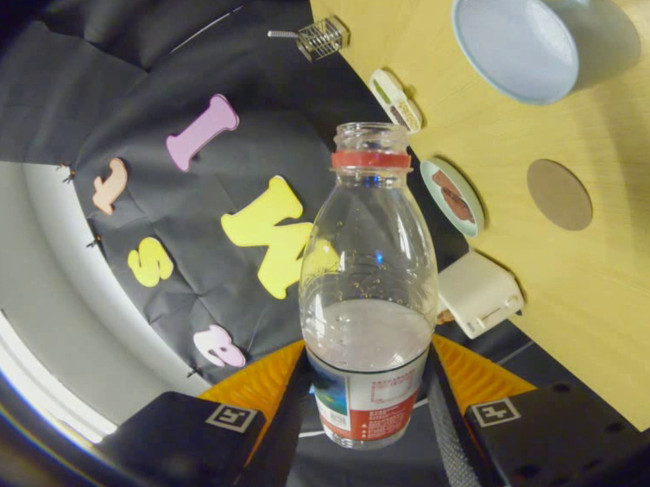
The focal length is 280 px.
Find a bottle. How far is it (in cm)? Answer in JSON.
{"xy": [368, 293], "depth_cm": 9.6}
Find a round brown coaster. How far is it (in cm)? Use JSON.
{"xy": [559, 195], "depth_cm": 29.0}
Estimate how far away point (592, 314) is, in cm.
32.6
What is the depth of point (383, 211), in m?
0.099
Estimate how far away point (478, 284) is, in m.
0.537
